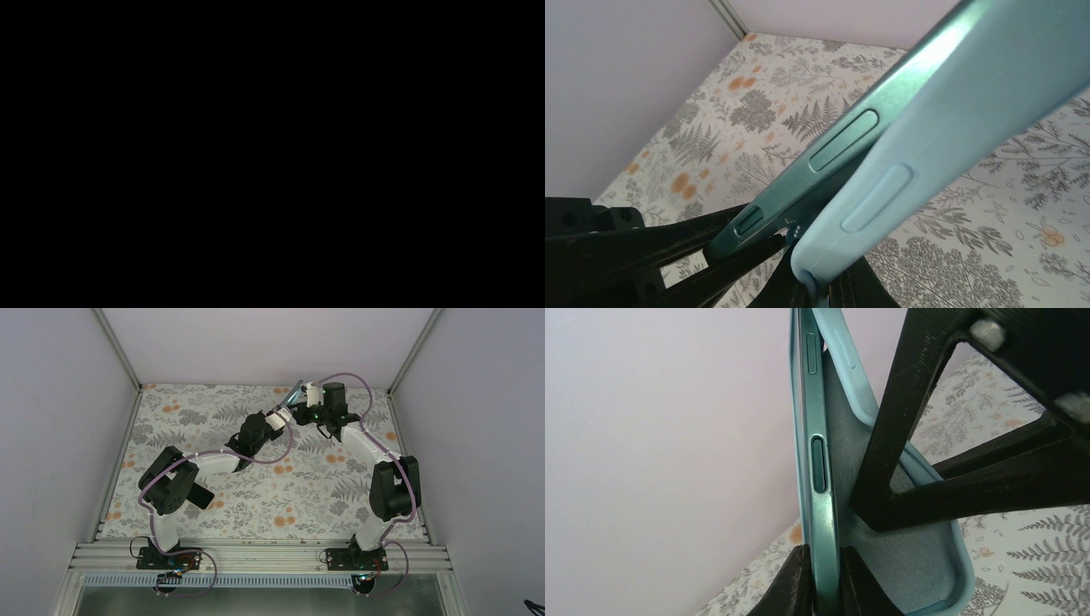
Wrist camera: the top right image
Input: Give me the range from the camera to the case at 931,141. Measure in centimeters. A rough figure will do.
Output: 4 centimeters
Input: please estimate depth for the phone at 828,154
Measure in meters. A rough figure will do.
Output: 0.06 meters
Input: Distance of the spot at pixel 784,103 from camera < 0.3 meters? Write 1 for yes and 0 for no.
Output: 0
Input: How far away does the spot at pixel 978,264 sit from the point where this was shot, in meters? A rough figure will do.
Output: 0.25 meters
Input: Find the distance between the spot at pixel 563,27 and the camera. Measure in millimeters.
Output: 504 millimeters
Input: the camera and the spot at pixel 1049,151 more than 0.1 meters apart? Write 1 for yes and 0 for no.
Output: 1
